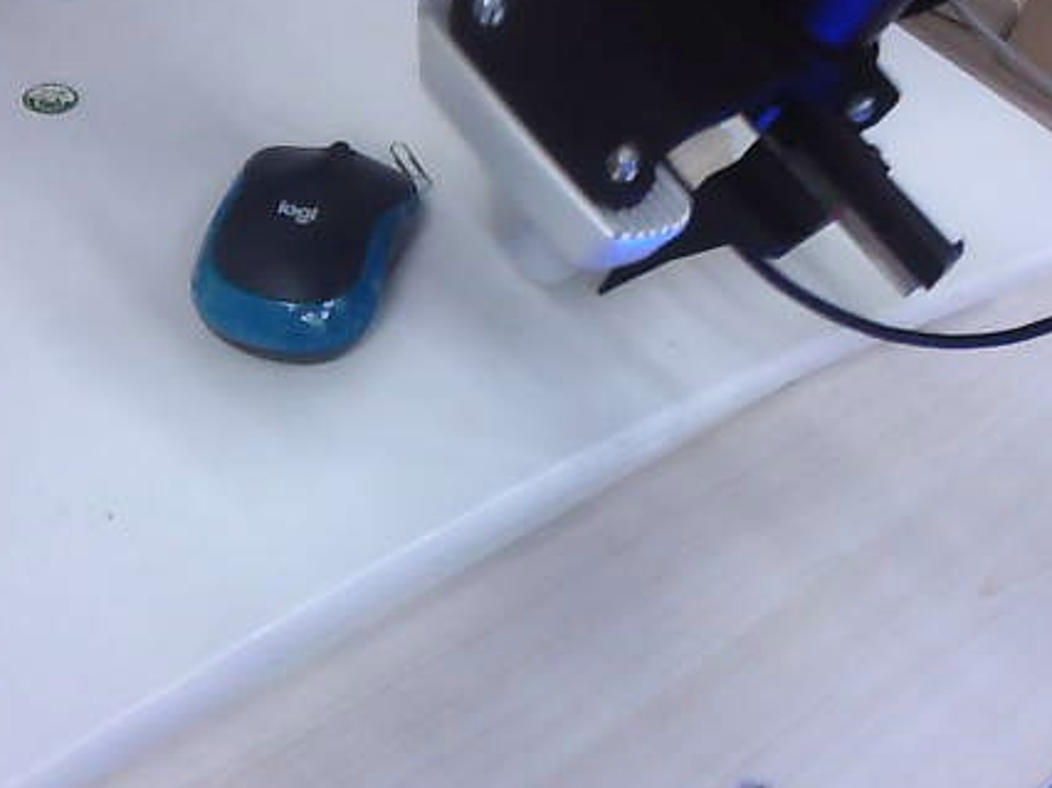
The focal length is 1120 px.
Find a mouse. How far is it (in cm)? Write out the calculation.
Position in the image: (312, 223)
Edge pixels: (215, 210), (384, 287)
Apparent span = √((384 − 215)² + (287 − 210)²) = 186 px
Real span ≈ 5.6 cm
Depth = focal length × real span ÷ apparent span = 1120 × 5.6 ÷ 186 = 33.7 cm
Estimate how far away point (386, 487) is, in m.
0.322
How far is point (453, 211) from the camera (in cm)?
40.7
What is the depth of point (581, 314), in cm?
38.4
